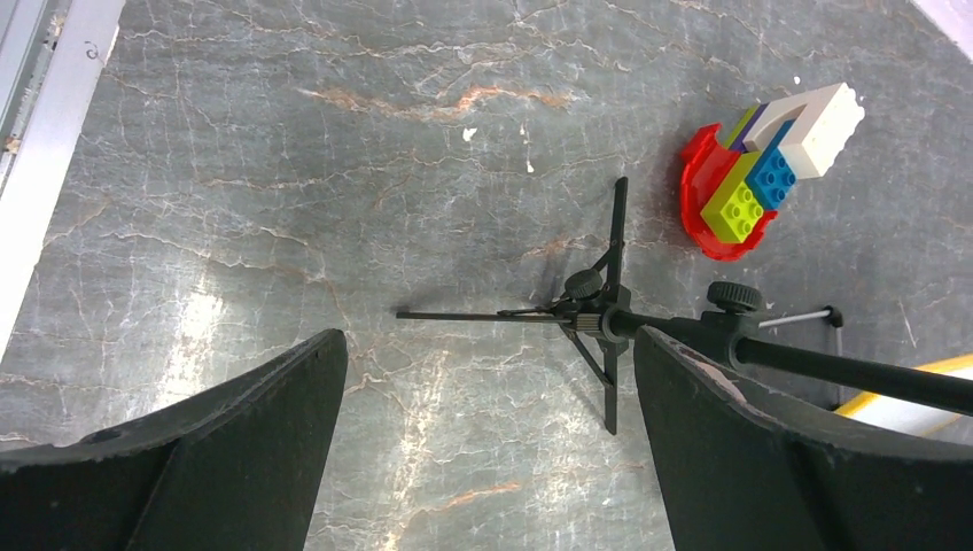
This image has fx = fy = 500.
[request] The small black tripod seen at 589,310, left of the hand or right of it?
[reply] Right
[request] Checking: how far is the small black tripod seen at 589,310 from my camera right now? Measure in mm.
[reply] Approx. 285 mm
